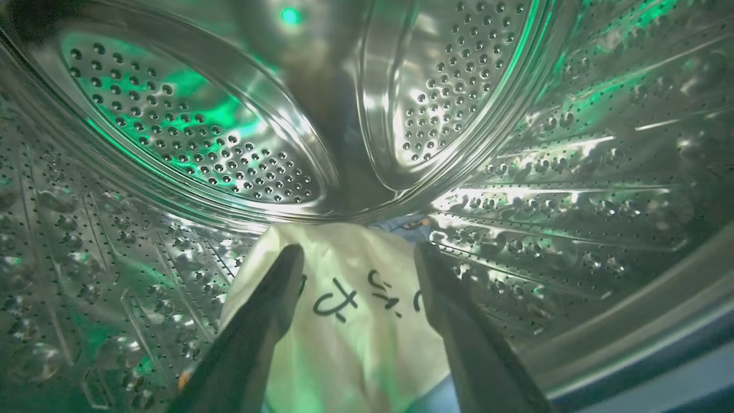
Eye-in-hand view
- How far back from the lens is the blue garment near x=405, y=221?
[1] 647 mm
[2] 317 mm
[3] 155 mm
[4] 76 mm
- [2] 317 mm
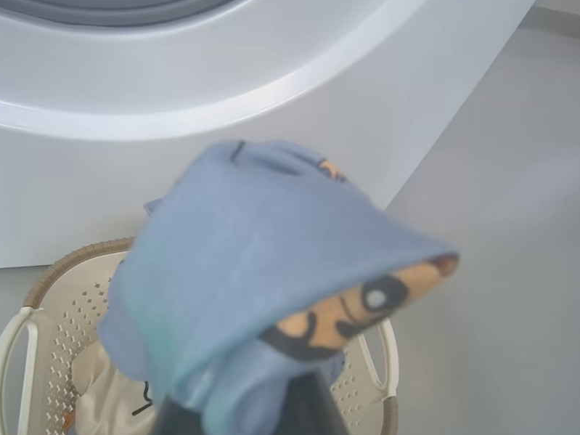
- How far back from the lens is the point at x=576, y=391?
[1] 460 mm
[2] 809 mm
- [1] 460 mm
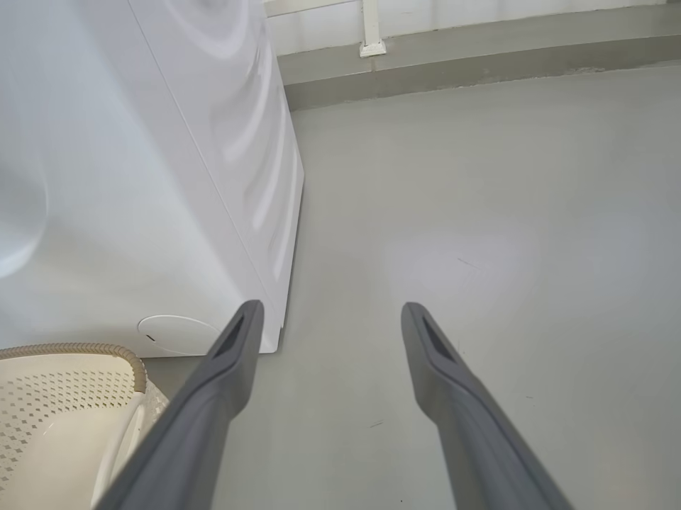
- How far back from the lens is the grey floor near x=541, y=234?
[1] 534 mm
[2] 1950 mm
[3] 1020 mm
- [1] 534 mm
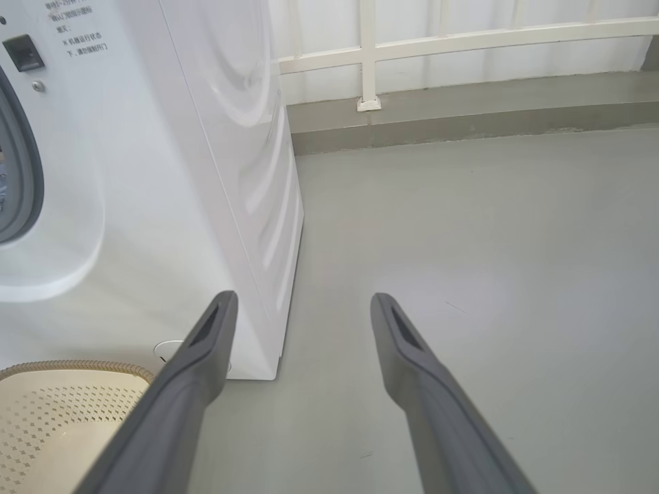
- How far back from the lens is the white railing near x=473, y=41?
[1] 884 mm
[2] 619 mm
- [1] 884 mm
